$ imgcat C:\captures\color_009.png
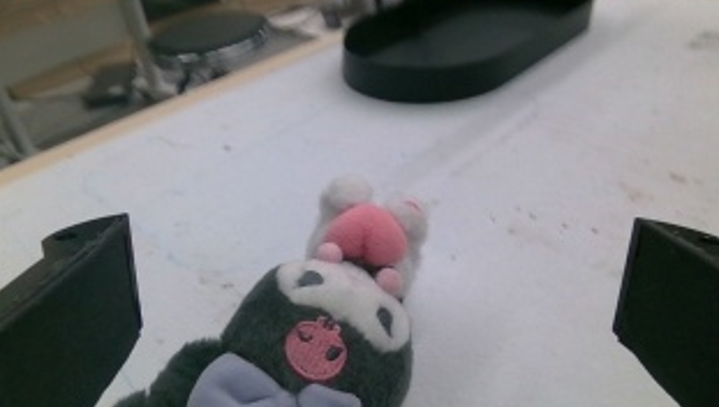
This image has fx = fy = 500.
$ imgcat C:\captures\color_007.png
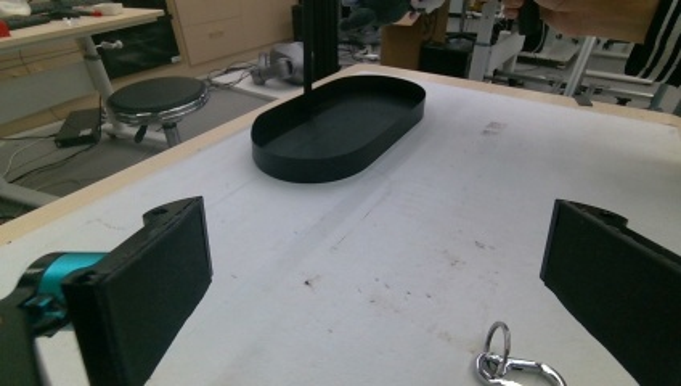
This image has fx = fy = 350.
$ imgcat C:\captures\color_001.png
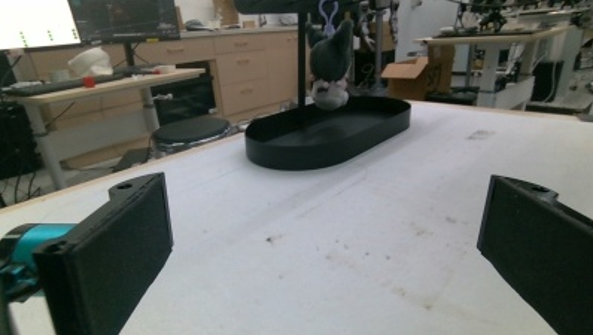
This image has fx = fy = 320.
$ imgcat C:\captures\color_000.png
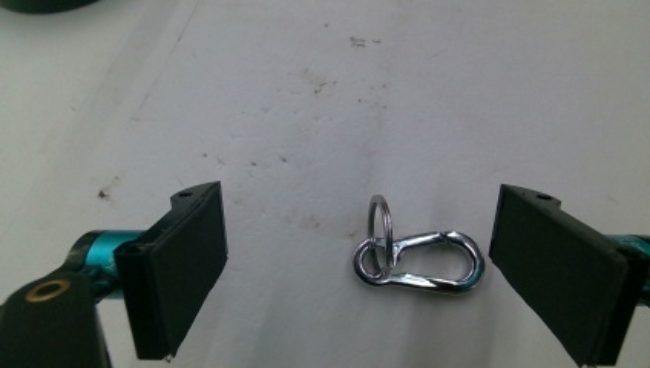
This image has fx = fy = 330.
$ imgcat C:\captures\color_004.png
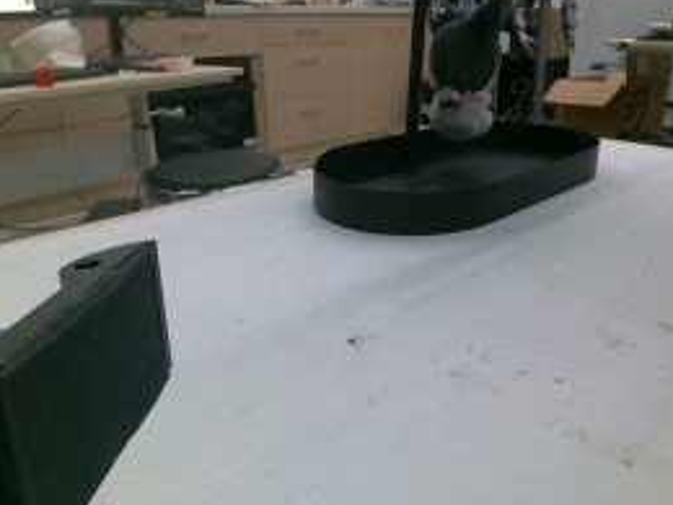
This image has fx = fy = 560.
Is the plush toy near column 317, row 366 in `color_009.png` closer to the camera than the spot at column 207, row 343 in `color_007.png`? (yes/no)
Yes.

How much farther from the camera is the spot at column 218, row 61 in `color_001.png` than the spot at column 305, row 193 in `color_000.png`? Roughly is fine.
2651 mm.

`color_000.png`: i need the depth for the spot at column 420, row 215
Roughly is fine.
136 mm.

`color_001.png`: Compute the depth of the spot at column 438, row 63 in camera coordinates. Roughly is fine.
2273 mm.

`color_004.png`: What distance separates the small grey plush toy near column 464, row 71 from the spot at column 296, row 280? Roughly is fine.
266 mm.

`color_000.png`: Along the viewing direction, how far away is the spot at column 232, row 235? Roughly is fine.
143 mm.

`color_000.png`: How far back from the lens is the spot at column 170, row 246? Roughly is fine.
71 mm.

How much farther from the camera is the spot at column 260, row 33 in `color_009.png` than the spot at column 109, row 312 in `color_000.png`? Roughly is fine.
1116 mm.

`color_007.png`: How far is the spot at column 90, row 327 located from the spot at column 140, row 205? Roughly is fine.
333 mm.

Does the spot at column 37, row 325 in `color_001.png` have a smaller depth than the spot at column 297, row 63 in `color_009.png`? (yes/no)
Yes.

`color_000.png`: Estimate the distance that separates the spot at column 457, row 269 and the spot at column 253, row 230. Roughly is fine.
84 mm.

